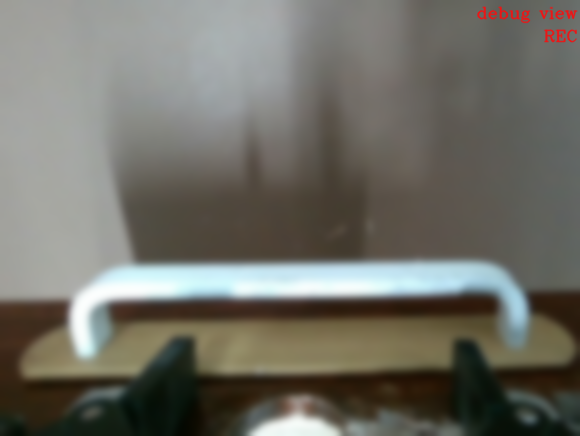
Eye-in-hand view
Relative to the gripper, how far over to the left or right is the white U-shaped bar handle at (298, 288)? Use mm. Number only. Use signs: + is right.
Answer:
-8
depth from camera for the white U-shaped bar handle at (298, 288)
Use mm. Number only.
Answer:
148
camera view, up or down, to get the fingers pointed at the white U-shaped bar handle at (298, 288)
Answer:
up
